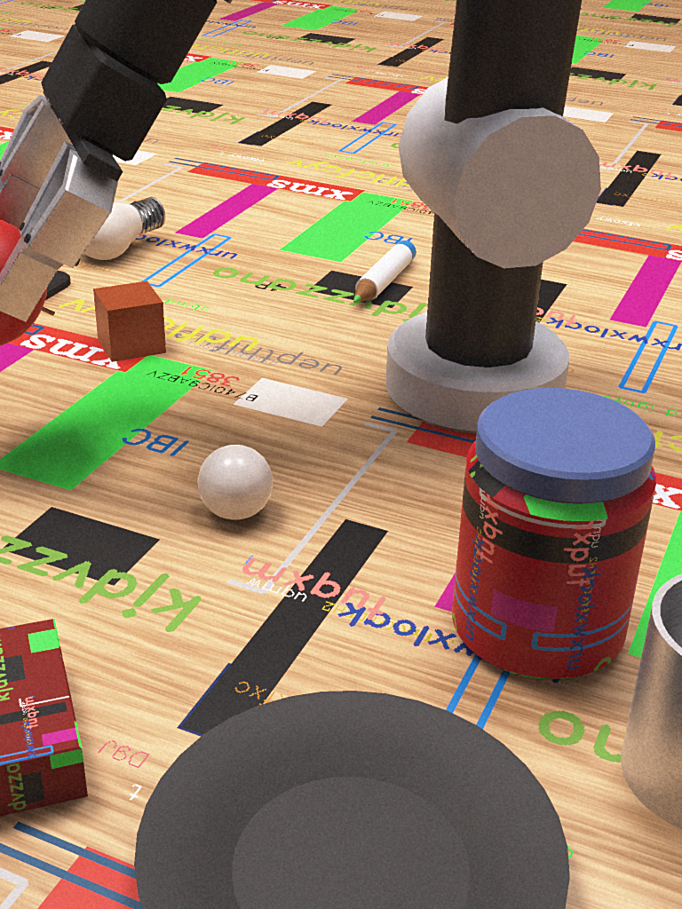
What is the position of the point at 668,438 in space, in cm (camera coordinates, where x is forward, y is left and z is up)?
(72.4, -19.8, 0.9)

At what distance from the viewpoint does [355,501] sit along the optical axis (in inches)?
25.86

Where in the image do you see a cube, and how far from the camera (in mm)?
[130,320], 780 mm

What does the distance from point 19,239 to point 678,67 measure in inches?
44.50

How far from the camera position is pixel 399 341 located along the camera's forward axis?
74.9 cm

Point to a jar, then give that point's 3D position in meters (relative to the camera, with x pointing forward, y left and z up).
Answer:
(552, 531), at (0.490, -0.087, -0.032)

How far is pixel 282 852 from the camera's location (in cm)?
44.8

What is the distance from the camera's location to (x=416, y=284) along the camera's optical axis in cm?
91.1

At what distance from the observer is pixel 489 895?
1.410ft

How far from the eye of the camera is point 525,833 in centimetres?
44.6

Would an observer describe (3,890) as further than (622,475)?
No

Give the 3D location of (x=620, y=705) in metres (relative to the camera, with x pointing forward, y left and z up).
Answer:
(0.526, -0.123, -0.111)

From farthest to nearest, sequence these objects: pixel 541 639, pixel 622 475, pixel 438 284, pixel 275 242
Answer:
pixel 275 242 → pixel 438 284 → pixel 541 639 → pixel 622 475

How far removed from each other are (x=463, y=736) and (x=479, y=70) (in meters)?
0.354

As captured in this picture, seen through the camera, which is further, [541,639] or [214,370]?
[214,370]

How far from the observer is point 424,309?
2.865ft

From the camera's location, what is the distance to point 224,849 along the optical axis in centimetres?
44.6

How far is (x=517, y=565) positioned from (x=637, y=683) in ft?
0.226

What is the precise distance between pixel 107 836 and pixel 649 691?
21.5 centimetres
